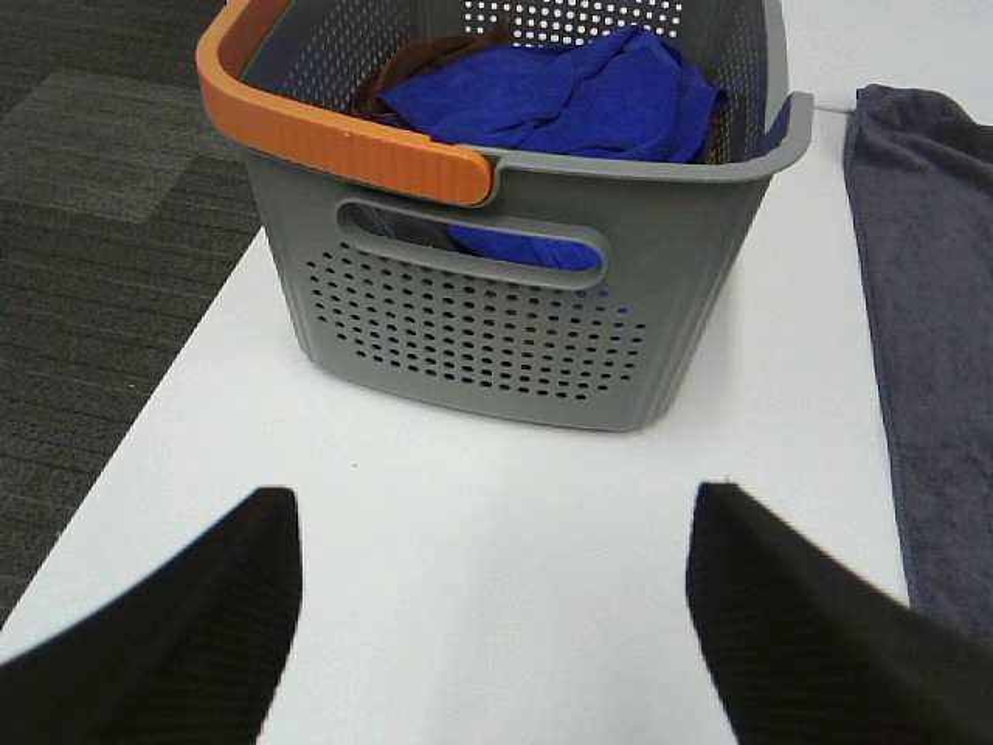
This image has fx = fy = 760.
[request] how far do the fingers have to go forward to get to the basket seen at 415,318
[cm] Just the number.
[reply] 26.1
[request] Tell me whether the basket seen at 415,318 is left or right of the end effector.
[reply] left
